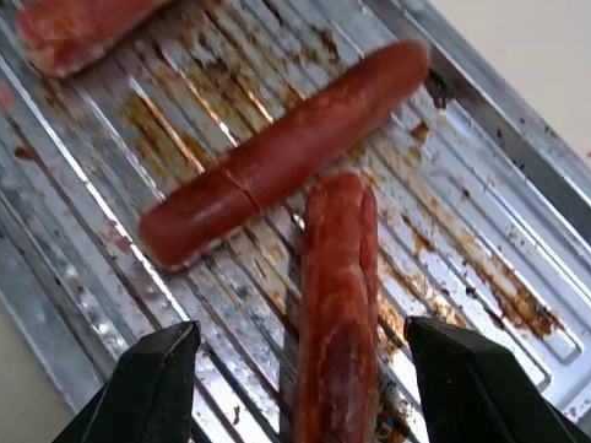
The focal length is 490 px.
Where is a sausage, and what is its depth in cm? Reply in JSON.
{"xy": [331, 392], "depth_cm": 9.9}
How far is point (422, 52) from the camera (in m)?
0.136
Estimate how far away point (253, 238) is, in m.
0.127
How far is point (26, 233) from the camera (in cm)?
11.6
